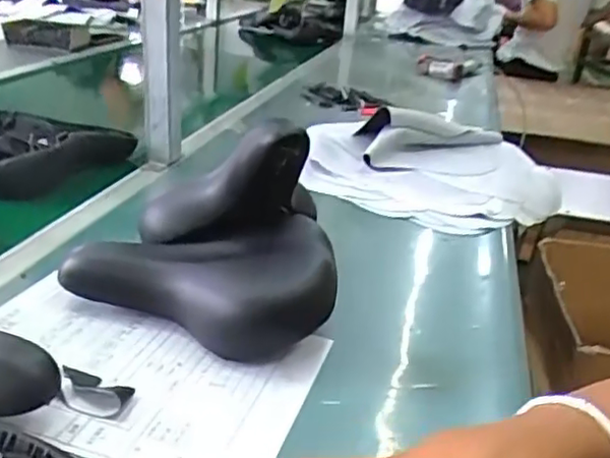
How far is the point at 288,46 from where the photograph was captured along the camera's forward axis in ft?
7.438

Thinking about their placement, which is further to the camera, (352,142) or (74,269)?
(352,142)

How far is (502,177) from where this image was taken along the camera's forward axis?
3.444 feet

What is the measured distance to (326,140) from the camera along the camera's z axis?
1.082 m

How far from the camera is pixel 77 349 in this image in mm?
548

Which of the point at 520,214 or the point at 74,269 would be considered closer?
the point at 74,269

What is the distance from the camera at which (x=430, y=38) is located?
9.137ft

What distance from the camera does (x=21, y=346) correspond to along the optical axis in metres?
0.460

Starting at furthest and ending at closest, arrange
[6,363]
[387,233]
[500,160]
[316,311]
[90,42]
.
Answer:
[90,42], [500,160], [387,233], [316,311], [6,363]

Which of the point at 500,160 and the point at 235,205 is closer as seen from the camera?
the point at 235,205

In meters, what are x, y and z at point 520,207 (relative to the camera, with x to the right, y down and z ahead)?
(0.323, -0.033, 0.975)

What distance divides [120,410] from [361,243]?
0.472 meters

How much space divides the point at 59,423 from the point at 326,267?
253mm

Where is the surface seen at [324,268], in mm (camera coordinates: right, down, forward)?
(18, 35, 585)

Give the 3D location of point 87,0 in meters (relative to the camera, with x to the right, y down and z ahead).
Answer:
(-0.733, -0.771, 2.195)

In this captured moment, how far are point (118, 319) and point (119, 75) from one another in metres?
1.894

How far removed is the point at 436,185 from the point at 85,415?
2.069 ft

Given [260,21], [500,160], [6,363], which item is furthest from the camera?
[260,21]

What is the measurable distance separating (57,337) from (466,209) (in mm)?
569

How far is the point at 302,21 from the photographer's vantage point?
223.5cm

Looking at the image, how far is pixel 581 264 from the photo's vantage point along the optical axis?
4.782 feet

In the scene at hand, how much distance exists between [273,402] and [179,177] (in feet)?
1.753

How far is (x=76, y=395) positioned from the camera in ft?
1.607
